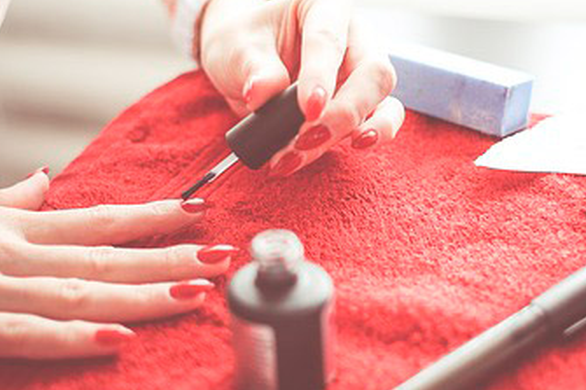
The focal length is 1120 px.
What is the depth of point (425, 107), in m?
0.500
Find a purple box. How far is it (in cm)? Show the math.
Position in the image: (462, 90)
Edge pixels: (392, 63), (527, 111)
Apparent span = √((527 - 392)² + (111 - 63)²) = 143 px
Actual span ≈ 6.2 cm
Depth = focal length × actual span / apparent span = 1120 × 6.2 / 143 = 48.6 cm
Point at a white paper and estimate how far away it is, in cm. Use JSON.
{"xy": [565, 147], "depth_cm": 46.8}
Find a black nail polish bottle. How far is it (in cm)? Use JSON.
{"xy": [280, 322], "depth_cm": 32.0}
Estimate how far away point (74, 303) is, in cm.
37.1
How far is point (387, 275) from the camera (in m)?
0.394
